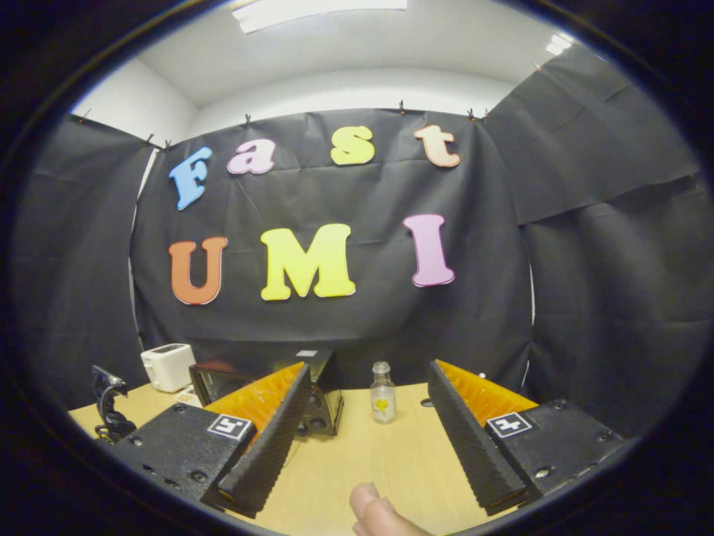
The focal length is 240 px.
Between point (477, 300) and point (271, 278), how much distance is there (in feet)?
2.616

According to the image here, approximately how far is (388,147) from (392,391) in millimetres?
1058

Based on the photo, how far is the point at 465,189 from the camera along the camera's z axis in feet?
2.922

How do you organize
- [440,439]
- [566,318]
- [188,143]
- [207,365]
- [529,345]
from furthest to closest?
[188,143] > [529,345] > [566,318] > [207,365] > [440,439]

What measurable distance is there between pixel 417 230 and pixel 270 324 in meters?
0.691

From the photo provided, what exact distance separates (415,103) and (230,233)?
4.059 ft

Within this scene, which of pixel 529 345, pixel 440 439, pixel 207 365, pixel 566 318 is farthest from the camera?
pixel 529 345

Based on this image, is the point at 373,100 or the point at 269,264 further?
the point at 373,100

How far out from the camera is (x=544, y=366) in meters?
0.669

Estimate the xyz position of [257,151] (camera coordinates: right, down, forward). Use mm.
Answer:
(-469, -619, 932)

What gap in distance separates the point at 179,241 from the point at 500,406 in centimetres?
119.1

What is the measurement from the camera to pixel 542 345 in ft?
2.338

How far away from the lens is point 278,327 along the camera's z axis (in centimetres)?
84.2

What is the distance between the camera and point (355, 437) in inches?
16.88

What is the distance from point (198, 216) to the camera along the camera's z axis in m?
0.880

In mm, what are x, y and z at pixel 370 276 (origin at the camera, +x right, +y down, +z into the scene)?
(47, 35, 865)

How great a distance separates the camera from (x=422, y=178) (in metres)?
0.920

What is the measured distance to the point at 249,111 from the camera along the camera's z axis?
97.0 cm

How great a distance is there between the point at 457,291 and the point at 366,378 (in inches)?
20.09

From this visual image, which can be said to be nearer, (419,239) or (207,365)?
(207,365)

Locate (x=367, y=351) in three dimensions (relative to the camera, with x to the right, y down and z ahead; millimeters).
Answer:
(35, 343, 827)

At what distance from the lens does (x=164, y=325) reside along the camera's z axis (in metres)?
0.822
